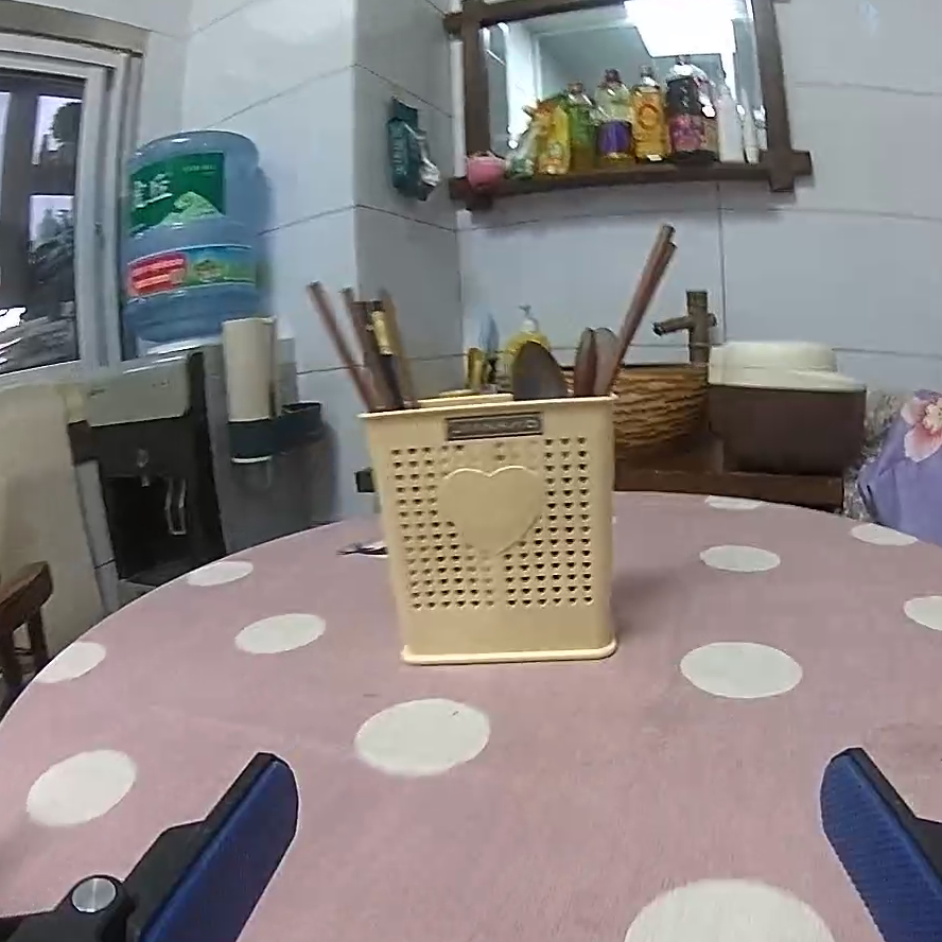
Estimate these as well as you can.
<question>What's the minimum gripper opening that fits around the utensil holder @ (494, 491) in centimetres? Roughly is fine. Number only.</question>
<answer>13</answer>
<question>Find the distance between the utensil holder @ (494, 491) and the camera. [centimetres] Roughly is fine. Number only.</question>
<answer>35</answer>
